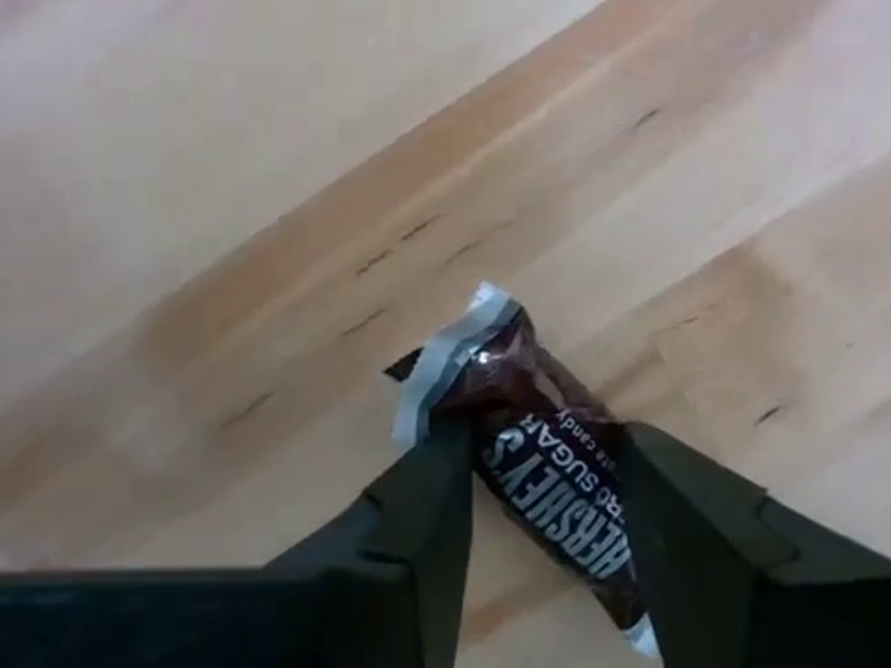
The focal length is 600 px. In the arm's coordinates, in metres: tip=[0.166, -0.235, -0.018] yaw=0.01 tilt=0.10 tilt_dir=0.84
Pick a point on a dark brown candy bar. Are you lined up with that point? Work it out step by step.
Dark brown candy bar: at (541, 485)
Going straight down, the gripper lands at: (547, 444)
Offset right in the image ≈ -0.003 m
Offset up in the image ≈ 0.000 m
Image right, in the arm's axes = (cos(yaw), sin(yaw)) = (cos(0.01), sin(0.01)) = (1.000, 0.010)
Image up, in the arm's axes = (-sin(yaw), cos(yaw)) = (-0.010, 1.000)
Move = offset right × image right + offset up × image up = -0.003 × (1.000, 0.010) + 0.000 × (-0.010, 1.000) = (-0.003, 0.000) m
Target = tip + move = (0.166, -0.235) + (-0.003, 0.000) = (0.163, -0.235) m
Length of the move = √((-0.003)² + 0.000²) = 0.003 m
Lined up (within 0.02 m)? 0.003 < 0.02, so yes
